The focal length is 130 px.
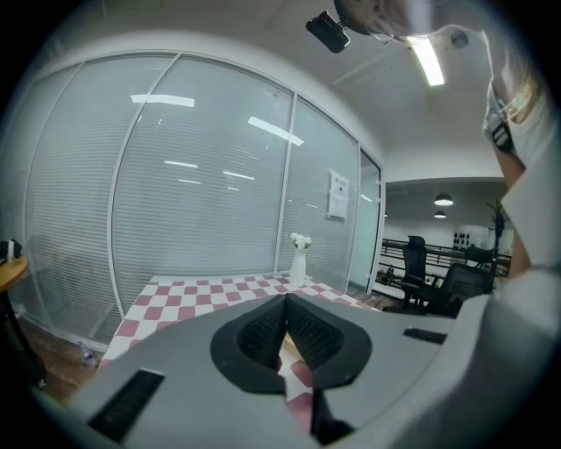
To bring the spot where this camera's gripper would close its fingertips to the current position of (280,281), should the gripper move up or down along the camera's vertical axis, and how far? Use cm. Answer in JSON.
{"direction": "down", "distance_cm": 29.0}

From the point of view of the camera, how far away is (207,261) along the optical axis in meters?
0.724

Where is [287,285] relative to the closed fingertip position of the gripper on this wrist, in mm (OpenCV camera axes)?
(16, 295, 638)

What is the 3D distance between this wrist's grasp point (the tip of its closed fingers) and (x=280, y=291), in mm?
628

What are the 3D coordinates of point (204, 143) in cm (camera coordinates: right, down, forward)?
(-47.2, -50.4, 64.9)

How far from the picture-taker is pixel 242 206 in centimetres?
81.4

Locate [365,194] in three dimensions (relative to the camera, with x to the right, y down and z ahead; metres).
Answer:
(1.180, -0.468, 1.677)

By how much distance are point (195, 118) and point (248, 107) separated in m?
0.384

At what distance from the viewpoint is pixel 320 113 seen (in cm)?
109.9

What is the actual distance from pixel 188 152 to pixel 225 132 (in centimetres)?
26.7

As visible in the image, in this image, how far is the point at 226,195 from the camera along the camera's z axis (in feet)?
2.483

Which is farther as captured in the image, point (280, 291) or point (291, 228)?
point (291, 228)

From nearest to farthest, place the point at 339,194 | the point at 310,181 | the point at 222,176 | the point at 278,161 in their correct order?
the point at 222,176
the point at 278,161
the point at 310,181
the point at 339,194

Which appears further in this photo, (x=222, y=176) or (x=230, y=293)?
(x=222, y=176)

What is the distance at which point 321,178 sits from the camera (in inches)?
45.17

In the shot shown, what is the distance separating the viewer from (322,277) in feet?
4.140

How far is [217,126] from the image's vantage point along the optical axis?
0.671 m

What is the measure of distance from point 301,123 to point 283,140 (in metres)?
0.301

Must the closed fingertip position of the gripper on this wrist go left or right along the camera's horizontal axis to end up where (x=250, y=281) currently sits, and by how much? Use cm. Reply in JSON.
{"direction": "left", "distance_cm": 20.2}

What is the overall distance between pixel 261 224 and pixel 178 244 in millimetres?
530

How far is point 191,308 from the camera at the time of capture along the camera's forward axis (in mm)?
405

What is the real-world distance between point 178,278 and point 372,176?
2541 mm

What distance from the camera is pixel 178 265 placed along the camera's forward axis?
0.634 meters

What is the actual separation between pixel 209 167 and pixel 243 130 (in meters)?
0.349

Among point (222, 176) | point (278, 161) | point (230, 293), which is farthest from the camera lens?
point (278, 161)

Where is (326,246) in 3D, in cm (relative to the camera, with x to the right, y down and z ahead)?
(42.6, 19.6, 125.5)

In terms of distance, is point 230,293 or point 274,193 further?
point 274,193
